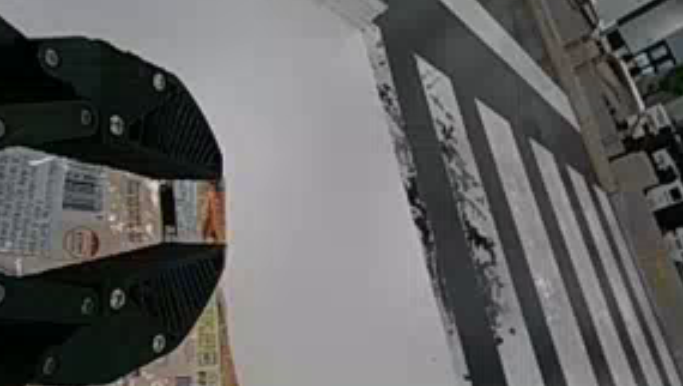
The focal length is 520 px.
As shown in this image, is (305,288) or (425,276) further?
(425,276)

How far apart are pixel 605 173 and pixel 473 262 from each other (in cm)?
433.8

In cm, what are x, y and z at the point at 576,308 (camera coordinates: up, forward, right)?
(-77.8, 336.2, 158.7)

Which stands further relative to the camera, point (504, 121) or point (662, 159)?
point (662, 159)

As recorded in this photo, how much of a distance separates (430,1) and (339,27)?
3.172 metres

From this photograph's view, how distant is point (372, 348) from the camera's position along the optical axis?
1.484ft

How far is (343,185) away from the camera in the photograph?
52.4 cm

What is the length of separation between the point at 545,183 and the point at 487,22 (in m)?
1.615

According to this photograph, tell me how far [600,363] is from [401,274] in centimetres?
338.3

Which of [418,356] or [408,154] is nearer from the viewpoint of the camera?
[418,356]

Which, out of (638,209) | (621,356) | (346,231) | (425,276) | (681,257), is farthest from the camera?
(681,257)

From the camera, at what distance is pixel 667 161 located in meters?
7.875

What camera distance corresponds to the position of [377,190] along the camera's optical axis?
0.567 metres

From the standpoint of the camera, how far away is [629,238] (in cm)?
589.8

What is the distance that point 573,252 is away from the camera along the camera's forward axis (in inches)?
151.88

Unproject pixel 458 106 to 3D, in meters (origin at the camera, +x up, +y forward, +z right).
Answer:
(0.528, 3.157, 0.724)

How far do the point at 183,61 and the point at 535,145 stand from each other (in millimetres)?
4195

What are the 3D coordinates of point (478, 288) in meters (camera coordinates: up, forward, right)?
(-0.448, 2.373, 0.640)

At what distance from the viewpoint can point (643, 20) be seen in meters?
13.860

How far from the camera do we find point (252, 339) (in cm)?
36.2

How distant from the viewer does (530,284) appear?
9.503ft

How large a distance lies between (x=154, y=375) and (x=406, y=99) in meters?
2.457

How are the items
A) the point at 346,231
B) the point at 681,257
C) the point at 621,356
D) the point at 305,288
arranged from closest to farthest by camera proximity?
the point at 305,288 → the point at 346,231 → the point at 621,356 → the point at 681,257
